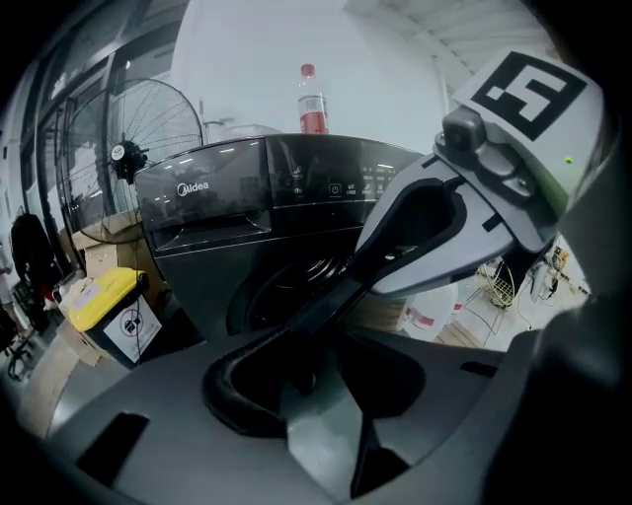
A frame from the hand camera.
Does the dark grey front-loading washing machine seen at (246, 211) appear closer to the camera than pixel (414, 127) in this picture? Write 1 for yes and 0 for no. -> 1
